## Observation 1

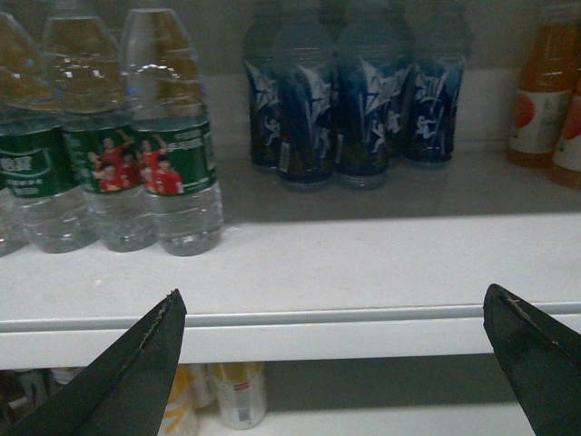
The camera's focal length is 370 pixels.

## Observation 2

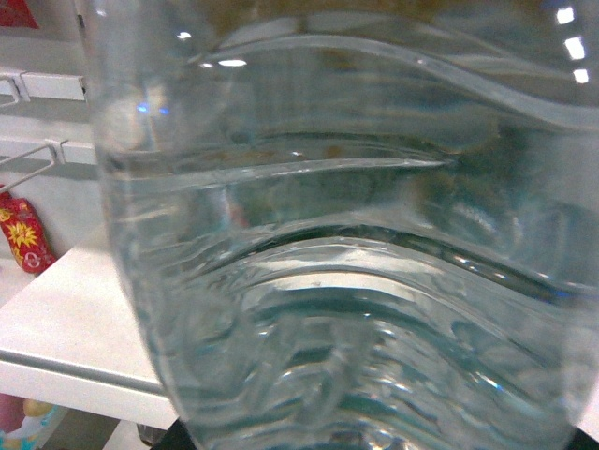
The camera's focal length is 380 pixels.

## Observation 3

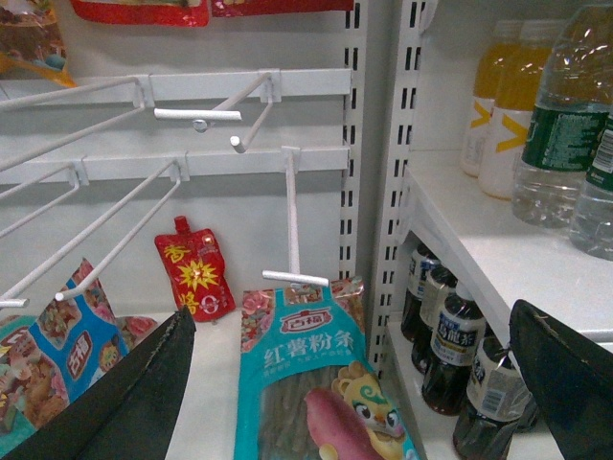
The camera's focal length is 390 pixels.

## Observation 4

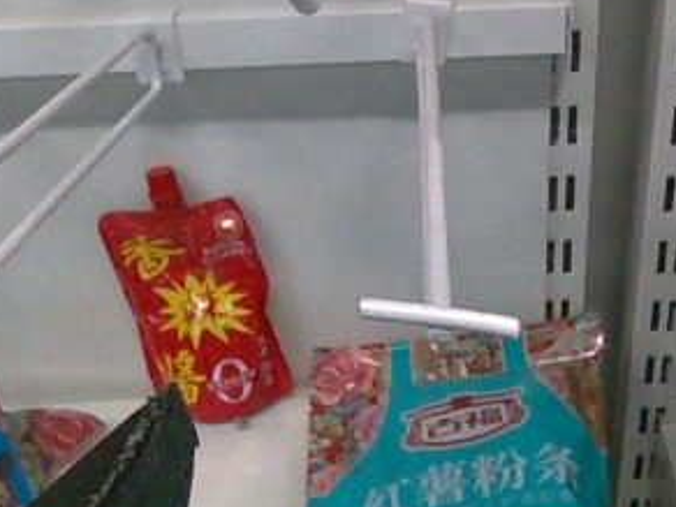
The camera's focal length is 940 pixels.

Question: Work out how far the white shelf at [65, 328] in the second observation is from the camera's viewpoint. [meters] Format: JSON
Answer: {"answer_m": 0.324}

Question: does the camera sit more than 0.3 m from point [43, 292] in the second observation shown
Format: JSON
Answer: {"answer": true}

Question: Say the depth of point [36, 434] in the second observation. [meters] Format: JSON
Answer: {"answer_m": 0.455}

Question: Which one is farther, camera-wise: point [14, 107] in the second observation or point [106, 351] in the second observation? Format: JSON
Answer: {"answer": "point [14, 107] in the second observation"}

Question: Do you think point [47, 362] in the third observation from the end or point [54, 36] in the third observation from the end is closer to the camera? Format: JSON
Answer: {"answer": "point [47, 362] in the third observation from the end"}

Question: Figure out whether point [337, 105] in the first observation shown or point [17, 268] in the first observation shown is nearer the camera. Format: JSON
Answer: {"answer": "point [17, 268] in the first observation shown"}

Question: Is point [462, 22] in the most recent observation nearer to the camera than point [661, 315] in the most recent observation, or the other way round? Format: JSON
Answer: {"answer": "point [462, 22] in the most recent observation"}

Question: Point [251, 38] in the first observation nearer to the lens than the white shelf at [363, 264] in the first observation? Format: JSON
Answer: {"answer": false}

